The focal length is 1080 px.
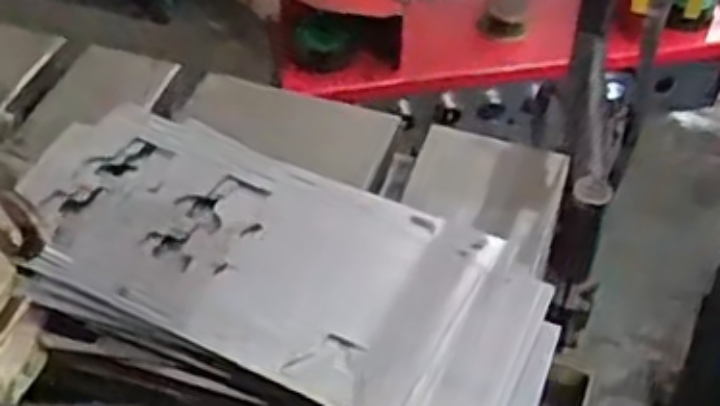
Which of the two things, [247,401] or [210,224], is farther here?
[210,224]

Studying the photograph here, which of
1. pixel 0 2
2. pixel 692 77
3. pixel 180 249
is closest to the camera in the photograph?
pixel 180 249

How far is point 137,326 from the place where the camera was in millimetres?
593

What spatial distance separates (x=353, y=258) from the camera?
2.073 ft

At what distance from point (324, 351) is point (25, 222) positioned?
0.553 feet

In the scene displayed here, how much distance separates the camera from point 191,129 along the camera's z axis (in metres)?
0.70

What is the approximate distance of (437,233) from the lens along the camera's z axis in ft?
2.12

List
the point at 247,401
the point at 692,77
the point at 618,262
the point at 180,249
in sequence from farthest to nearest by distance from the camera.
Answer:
1. the point at 618,262
2. the point at 692,77
3. the point at 180,249
4. the point at 247,401

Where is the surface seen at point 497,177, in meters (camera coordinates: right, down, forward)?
(0.098, -0.018, 0.762)

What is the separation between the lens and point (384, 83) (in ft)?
4.14

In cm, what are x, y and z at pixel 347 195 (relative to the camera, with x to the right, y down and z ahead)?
(-0.8, -0.5, 66.8)

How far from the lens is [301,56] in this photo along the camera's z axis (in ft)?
4.05

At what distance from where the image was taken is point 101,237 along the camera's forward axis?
24.87 inches

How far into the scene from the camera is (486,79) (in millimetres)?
1261

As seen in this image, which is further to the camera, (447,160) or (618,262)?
(618,262)

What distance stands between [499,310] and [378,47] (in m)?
0.66

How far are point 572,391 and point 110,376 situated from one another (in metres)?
0.47

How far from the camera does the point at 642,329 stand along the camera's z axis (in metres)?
2.01

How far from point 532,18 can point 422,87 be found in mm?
164

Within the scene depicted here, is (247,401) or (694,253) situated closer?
(247,401)

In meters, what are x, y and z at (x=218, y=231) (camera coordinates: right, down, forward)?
(-0.083, 0.017, 0.644)

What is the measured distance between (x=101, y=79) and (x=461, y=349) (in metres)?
0.39

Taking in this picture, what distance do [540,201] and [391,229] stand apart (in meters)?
0.15
